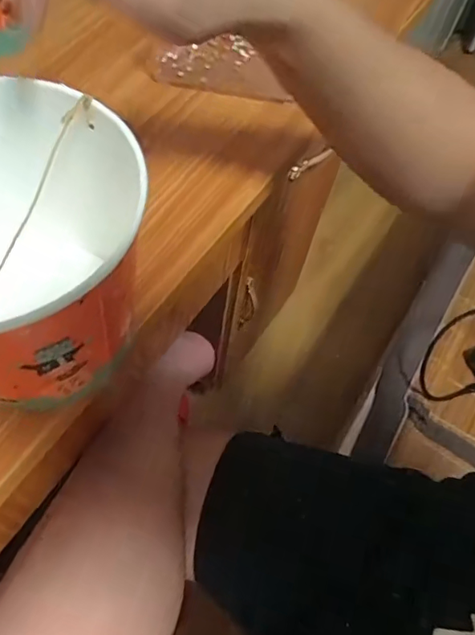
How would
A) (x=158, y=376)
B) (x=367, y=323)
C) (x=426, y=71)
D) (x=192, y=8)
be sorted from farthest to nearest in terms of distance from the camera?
1. (x=367, y=323)
2. (x=158, y=376)
3. (x=426, y=71)
4. (x=192, y=8)

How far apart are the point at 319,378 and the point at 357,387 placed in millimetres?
95

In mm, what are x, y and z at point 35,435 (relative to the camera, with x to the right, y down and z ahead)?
(-134, 78, 315)

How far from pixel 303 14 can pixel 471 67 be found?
6.107 ft

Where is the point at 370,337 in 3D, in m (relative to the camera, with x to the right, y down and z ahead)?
(0.315, 0.052, 1.246)

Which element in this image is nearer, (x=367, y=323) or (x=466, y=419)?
(x=466, y=419)

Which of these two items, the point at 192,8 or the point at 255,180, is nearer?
the point at 192,8

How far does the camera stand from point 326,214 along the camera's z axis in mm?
1218

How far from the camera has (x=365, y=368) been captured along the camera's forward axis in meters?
1.28

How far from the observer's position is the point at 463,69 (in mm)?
1837

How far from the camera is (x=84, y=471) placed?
0.43 m

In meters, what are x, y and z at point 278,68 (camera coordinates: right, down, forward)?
(0.024, -0.153, 0.319)

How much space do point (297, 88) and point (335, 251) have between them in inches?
37.51

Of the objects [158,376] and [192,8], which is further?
[158,376]

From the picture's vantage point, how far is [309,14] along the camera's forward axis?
28.5 centimetres

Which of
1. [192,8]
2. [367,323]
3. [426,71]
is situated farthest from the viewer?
[367,323]

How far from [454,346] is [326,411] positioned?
0.60 m

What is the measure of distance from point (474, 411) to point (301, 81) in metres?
0.66

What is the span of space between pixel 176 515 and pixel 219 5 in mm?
378

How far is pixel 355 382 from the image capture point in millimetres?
1311

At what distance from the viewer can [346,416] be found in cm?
133.0

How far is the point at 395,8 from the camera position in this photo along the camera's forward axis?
2.197 ft

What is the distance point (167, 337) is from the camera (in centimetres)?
56.7
